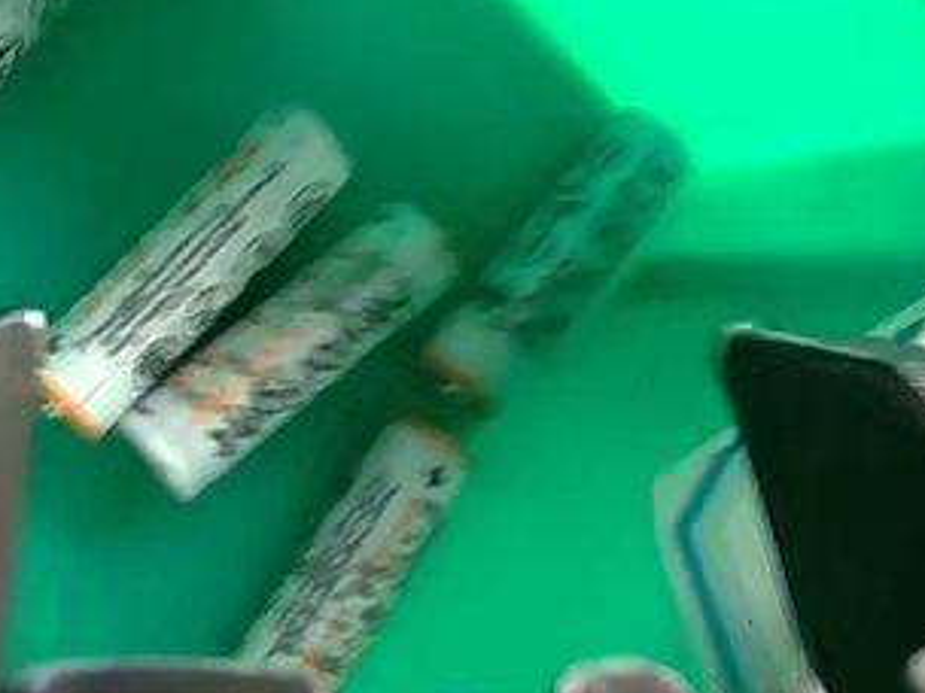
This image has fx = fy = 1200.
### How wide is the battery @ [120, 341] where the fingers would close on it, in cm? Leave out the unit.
2

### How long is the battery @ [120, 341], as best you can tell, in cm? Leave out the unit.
7

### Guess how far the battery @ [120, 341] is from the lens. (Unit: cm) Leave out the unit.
21

